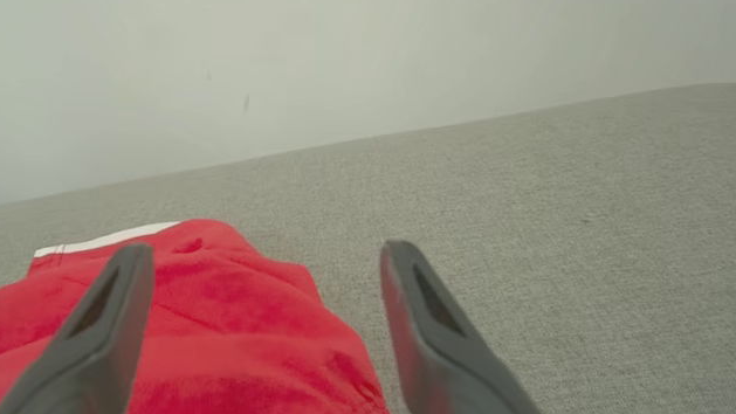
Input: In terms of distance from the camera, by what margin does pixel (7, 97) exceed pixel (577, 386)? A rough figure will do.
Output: 332 mm.
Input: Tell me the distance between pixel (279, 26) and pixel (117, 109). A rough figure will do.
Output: 193 mm.
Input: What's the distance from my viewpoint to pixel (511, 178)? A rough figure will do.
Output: 360 mm.
